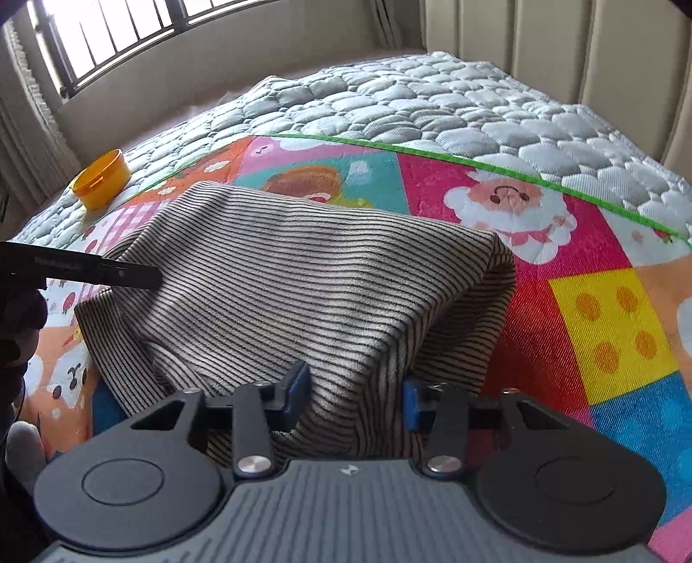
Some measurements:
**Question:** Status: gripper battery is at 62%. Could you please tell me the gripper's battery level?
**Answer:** The gripper's battery is at 62%.

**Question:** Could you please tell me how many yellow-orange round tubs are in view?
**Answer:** Just one

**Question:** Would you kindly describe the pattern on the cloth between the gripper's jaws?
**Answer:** Thin dark and light stripes

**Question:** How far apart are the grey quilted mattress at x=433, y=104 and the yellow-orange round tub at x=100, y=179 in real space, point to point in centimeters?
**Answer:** 55.3 centimetres.

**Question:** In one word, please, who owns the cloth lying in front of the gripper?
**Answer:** Unknown

